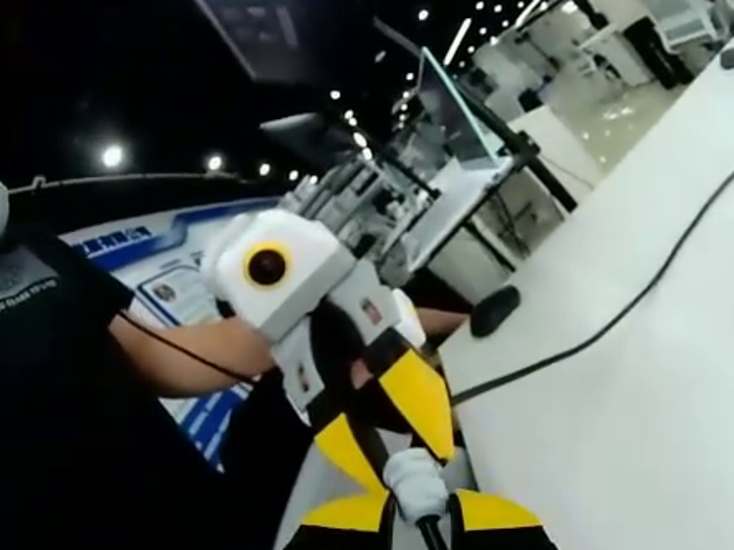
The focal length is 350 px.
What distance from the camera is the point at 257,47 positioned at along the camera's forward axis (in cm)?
61.2

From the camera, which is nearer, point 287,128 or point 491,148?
point 491,148

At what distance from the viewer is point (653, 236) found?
32.4cm

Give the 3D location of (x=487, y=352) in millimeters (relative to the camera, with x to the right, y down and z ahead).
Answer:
(172, 108, 471)

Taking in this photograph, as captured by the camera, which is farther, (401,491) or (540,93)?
(540,93)

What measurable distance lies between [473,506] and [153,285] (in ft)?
8.082

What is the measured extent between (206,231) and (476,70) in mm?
4437

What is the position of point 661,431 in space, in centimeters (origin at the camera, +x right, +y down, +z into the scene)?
(21.8, 11.0, 17.1)

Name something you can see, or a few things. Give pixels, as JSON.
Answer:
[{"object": "thin black cable", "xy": [438, 545]}]

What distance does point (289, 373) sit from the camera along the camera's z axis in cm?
19.7

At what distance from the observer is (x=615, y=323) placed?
0.295 metres

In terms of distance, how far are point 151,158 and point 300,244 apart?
3.026m

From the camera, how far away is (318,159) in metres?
1.336

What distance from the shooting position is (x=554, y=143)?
5.349 feet

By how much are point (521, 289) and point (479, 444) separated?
0.899 feet

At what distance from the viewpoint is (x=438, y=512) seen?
0.096 meters

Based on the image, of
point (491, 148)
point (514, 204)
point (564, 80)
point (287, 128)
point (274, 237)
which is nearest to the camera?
point (274, 237)

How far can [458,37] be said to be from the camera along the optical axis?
4489mm
